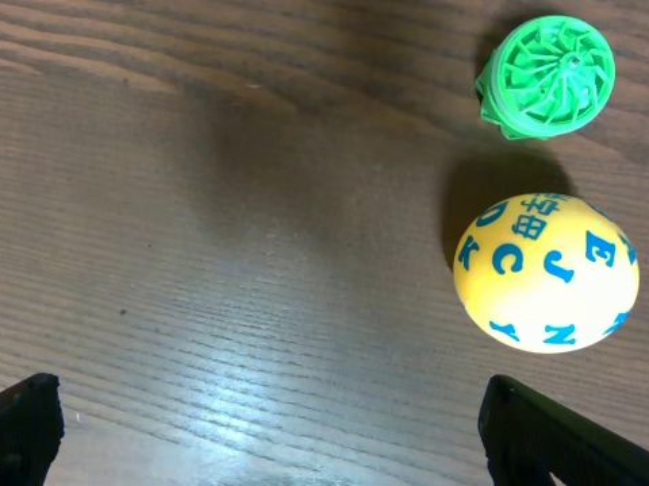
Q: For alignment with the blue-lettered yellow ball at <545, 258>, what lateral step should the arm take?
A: Probably 10.2 cm right.
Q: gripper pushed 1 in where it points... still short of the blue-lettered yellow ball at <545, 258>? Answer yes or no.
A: yes
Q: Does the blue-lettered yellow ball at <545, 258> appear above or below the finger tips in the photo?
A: The blue-lettered yellow ball at <545, 258> appears above the finger tips in the photo.
